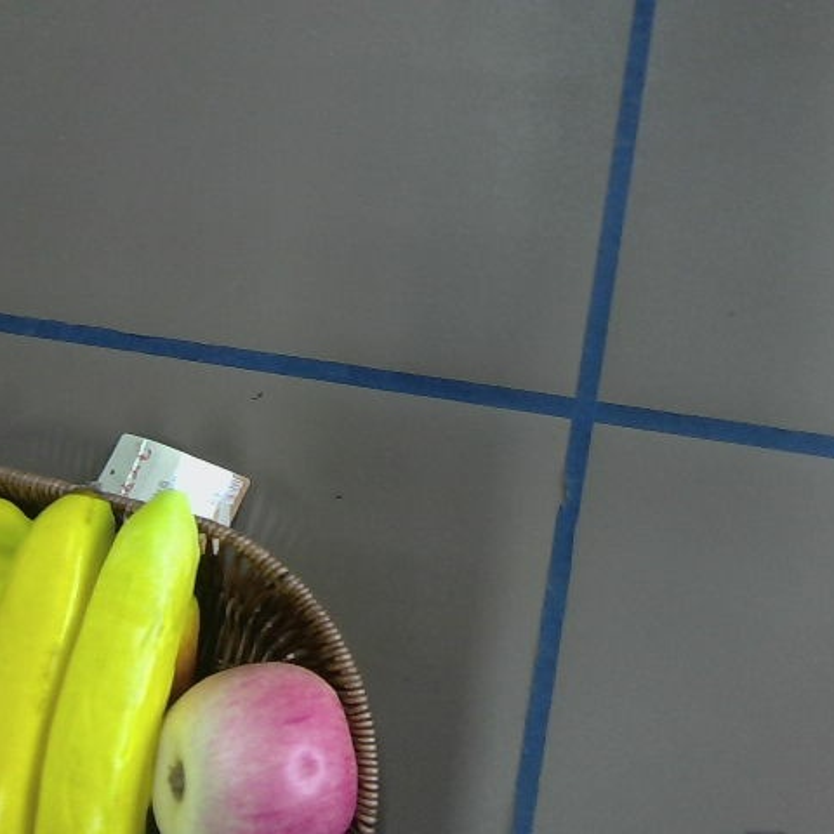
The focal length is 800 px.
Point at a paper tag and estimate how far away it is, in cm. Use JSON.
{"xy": [145, 468], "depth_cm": 39.7}
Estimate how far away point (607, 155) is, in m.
0.389
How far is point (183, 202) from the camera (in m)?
0.419
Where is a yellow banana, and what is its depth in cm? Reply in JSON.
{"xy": [94, 786], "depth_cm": 29.0}
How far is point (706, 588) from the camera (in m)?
0.363
